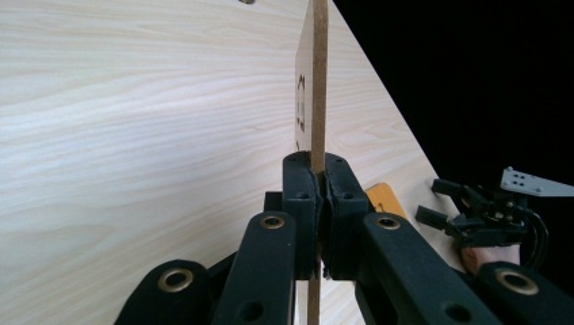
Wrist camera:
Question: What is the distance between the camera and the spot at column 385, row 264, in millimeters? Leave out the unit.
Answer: 61

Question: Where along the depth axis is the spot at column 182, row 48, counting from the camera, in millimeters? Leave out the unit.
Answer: 317

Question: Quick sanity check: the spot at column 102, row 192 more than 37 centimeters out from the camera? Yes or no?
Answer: no

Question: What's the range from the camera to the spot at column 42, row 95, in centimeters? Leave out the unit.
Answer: 21.9

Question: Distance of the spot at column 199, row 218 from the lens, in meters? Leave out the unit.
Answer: 0.247

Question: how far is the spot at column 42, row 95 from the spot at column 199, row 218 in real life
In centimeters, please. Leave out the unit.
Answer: 15.0

